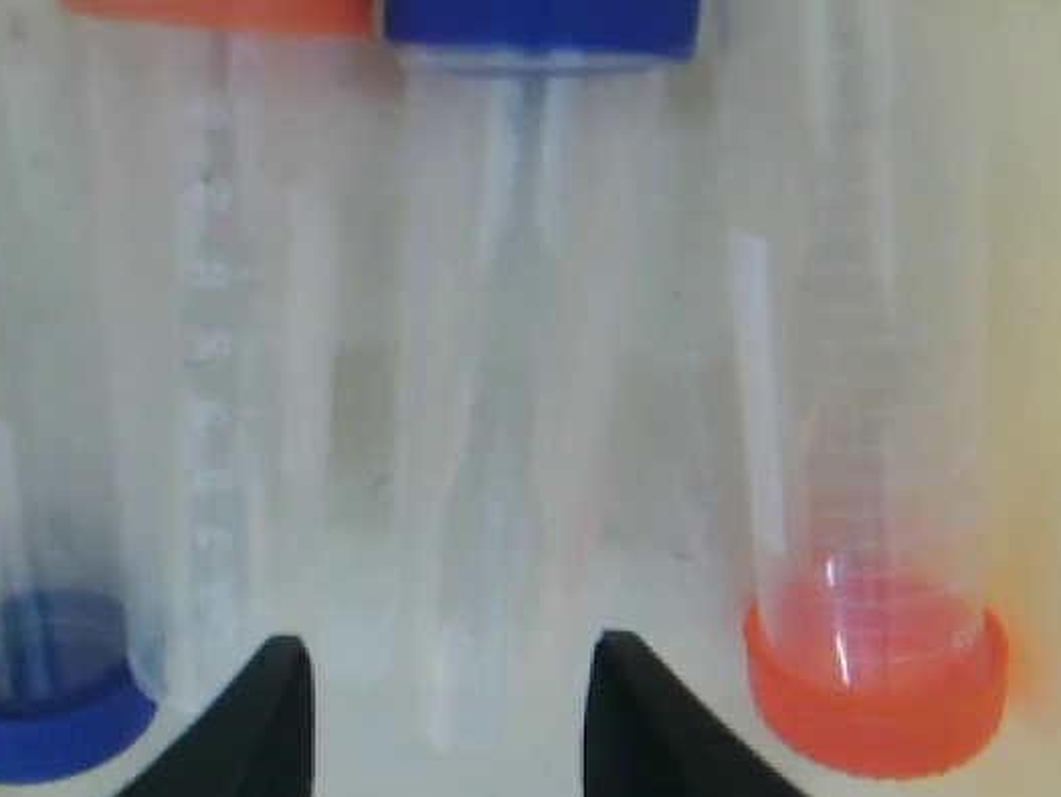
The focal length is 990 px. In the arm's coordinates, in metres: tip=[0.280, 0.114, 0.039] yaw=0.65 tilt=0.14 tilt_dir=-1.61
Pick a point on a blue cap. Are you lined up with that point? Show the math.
Blue cap: pixel (43, 737)
Where the gripper would land: (474, 518)
Offset right in the image ≈ -0.064 m
Offset up in the image ≈ -0.028 m
Image right, in the arm's axes = (cos(yaw), sin(yaw)) = (cos(0.65), sin(0.65)) = (0.796, 0.605)
Image up, in the arm's axes = (-sin(yaw), cos(yaw)) = (-0.605, 0.796)
Move = offset right · image right + offset up · image up = -0.064 · (0.796, 0.605) + (-0.028) · (-0.605, 0.796) = (-0.034, -0.061) m
Goal = tip + move = (0.280, 0.114) + (-0.034, -0.061) = (0.246, 0.053) m
Length of the move = √((-0.034)² + (-0.061)²) = 0.070 m
Lined up (within 0.02 m)? 0.070 ≥ 0.02, so no
